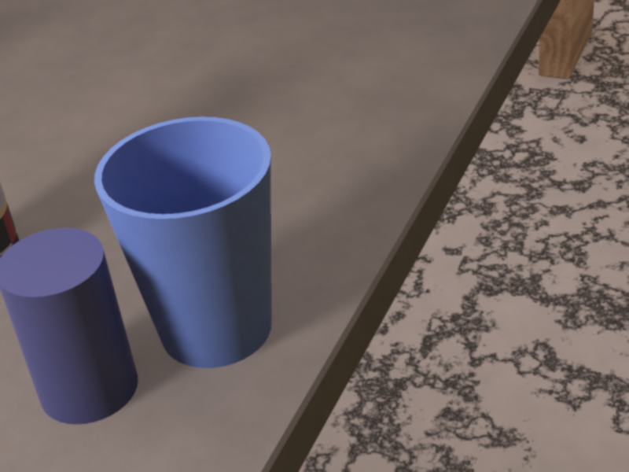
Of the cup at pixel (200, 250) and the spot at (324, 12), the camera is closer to the cup at pixel (200, 250).
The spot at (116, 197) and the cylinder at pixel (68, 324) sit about 6.3 centimeters from each other.
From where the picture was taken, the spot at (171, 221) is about 45.9 centimeters away.
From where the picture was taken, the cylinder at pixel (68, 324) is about 47.0 centimeters away.
